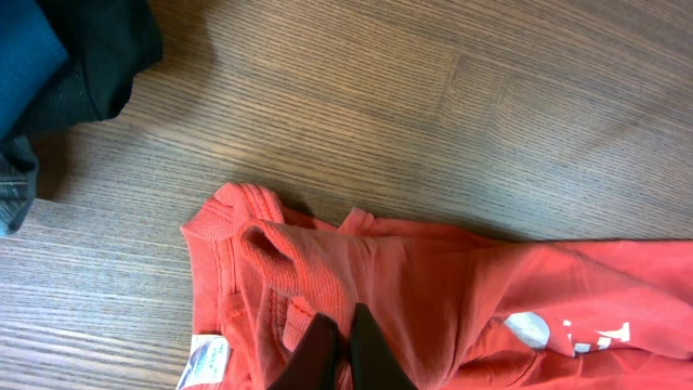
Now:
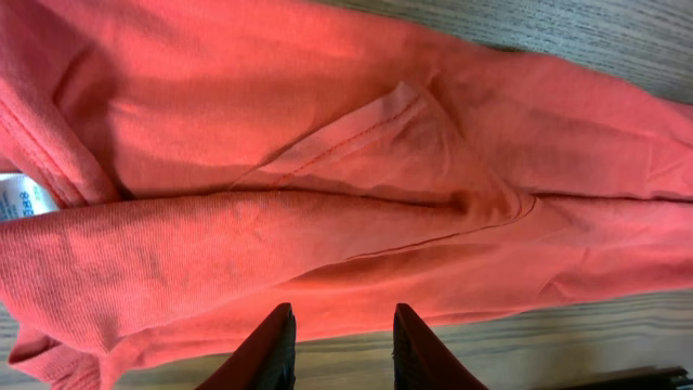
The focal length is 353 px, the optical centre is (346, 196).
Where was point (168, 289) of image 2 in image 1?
out of view
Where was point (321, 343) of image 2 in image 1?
out of view
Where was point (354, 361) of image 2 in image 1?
out of view
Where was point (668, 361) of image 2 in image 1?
out of view
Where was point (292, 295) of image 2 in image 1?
out of view
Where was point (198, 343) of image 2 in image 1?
out of view
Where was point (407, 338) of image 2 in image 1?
on the gripper
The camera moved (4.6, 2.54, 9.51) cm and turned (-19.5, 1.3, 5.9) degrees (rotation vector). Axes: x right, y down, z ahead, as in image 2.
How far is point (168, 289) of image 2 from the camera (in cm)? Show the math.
Match in image 1: out of view, so can't triangulate
Depth by eye: about 15.0 cm
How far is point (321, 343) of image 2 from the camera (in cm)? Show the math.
Match in image 1: out of view, so can't triangulate
Depth by eye: about 24.5 cm
